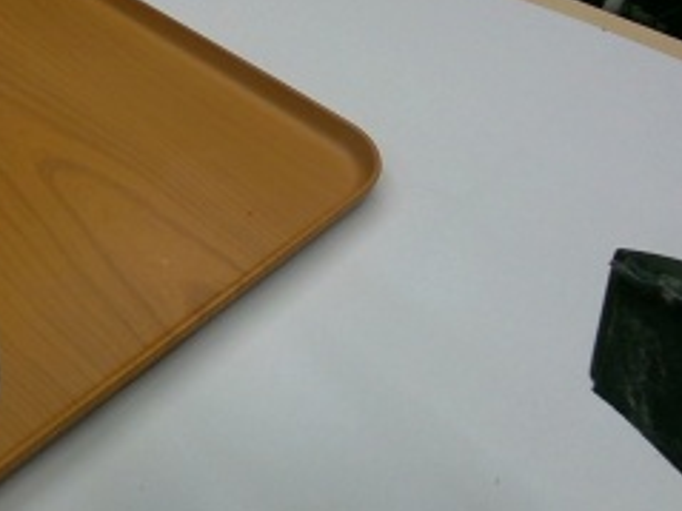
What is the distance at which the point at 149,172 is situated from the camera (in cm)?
27.5

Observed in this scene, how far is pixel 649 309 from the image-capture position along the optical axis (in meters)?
0.088

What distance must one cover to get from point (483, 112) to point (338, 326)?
17.8 centimetres

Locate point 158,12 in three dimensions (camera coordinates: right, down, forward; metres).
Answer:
(-0.109, -0.146, 0.355)

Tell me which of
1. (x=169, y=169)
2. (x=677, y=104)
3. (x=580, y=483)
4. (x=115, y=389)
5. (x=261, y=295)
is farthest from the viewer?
(x=677, y=104)

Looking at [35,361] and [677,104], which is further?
[677,104]

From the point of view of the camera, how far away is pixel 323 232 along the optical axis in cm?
27.5

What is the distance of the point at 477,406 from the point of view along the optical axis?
0.764 feet

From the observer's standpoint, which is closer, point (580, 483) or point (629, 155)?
point (580, 483)

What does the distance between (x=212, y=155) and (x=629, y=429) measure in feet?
0.660

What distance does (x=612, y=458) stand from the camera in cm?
23.1

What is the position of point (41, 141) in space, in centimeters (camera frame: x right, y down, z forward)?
(-14.2, -5.4, 27.5)

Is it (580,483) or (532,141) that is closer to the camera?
(580,483)

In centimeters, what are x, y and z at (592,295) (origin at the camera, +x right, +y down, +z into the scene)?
(10.3, 1.6, 28.1)

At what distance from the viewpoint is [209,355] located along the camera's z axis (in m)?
0.223

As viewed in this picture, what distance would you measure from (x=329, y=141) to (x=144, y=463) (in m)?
0.181

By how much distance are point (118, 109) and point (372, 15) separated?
19.9cm

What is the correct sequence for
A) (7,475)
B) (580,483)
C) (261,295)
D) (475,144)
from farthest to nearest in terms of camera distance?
(475,144), (261,295), (580,483), (7,475)

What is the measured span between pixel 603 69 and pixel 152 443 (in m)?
0.357

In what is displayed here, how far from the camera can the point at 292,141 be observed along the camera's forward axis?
0.308 meters

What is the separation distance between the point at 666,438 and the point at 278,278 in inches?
7.03

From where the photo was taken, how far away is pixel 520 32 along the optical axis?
16.96 inches

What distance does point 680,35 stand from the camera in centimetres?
109.7
